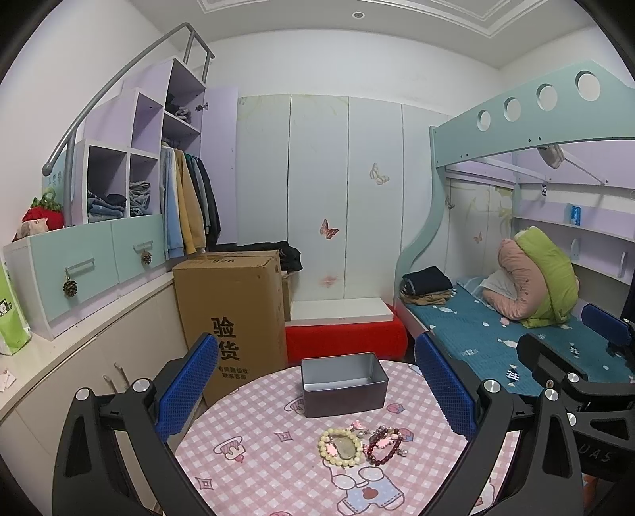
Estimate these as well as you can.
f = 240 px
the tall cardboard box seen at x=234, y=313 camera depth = 98.0 cm
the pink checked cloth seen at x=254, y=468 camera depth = 25.6 cm
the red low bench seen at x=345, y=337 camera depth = 143.7 cm
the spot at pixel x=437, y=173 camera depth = 155.4 cm
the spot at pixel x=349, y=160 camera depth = 155.2 cm
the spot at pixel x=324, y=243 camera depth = 167.7 cm
